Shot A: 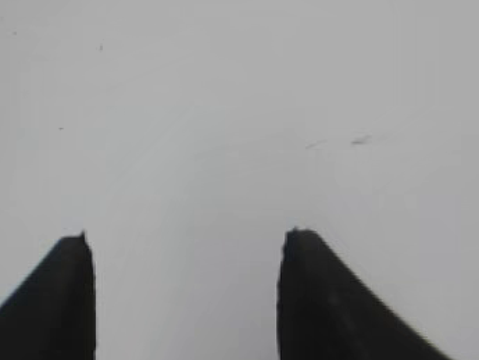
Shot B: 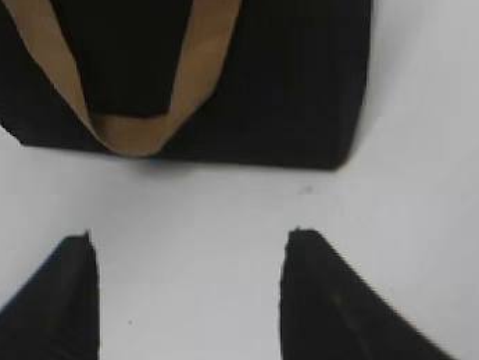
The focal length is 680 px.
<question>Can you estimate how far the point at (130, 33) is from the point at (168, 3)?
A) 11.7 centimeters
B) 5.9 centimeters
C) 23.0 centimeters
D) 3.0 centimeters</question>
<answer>D)</answer>
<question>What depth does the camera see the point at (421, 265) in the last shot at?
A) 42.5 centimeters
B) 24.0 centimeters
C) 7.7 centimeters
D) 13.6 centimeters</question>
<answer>A)</answer>
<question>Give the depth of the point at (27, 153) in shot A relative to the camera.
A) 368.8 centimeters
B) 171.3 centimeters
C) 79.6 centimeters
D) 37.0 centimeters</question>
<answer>D)</answer>
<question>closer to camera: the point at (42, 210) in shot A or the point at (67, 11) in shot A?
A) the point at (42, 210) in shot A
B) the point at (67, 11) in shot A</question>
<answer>A)</answer>
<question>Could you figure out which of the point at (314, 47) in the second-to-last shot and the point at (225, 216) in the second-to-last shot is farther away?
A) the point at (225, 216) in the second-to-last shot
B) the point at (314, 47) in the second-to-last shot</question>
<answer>B)</answer>
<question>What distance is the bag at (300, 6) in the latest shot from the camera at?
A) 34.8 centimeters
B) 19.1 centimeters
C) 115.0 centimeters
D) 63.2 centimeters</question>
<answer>A)</answer>
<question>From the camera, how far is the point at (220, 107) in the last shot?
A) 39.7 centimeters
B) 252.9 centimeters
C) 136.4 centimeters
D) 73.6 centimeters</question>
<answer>A)</answer>
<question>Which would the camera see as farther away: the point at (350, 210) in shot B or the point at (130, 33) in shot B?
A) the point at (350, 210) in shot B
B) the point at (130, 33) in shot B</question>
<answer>A)</answer>
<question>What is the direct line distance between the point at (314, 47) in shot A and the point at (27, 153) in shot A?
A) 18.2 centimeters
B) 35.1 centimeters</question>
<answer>A)</answer>
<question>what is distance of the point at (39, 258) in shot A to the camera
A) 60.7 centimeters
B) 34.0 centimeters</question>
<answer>B)</answer>
